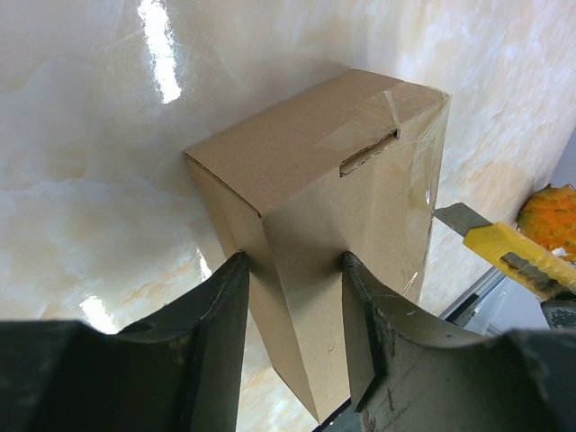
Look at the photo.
Would lifting the yellow utility knife located at (523, 260) straight up in the picture leave it on the right side of the image?
Answer: yes
Should a person facing the camera turn left to look at the yellow utility knife located at (523, 260)?
Answer: yes
